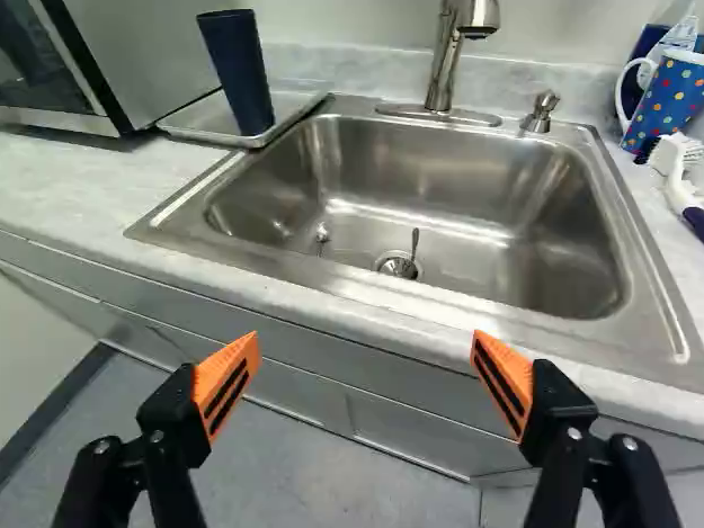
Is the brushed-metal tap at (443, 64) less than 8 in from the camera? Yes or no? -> No
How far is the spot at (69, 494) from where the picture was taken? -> Maybe 8.3 cm.
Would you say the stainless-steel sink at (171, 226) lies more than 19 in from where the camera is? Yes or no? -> No
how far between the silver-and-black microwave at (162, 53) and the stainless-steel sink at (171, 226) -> It's about 37.3 cm.
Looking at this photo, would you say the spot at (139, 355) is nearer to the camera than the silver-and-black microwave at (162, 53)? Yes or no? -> No
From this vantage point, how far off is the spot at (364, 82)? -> Its depth is about 65.4 cm.
